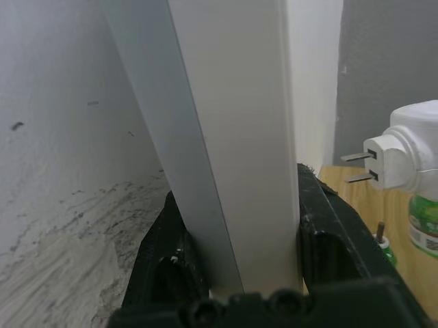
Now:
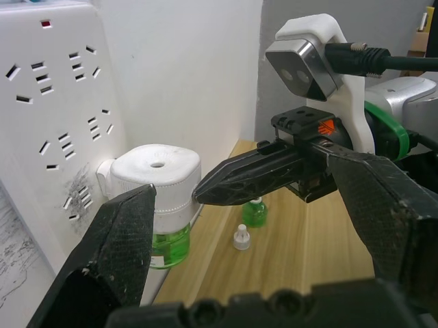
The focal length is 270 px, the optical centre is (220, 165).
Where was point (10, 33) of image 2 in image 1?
out of view
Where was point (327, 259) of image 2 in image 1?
out of view
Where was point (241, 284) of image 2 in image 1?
out of view
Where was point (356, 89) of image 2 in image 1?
out of view
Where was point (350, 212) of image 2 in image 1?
on the gripper
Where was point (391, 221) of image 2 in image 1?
on the gripper
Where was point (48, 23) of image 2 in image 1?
out of view
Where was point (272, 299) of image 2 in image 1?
on the gripper
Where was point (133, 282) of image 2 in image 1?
on the gripper
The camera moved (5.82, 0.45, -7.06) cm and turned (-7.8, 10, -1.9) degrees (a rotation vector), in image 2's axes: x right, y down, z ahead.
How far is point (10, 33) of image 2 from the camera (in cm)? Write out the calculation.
Same point in image 1: out of view, so can't triangulate
Depth by eye ≈ 11.7 cm
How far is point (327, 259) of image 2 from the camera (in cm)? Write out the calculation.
Same point in image 1: out of view, so can't triangulate
Depth by eye ≈ 38.7 cm
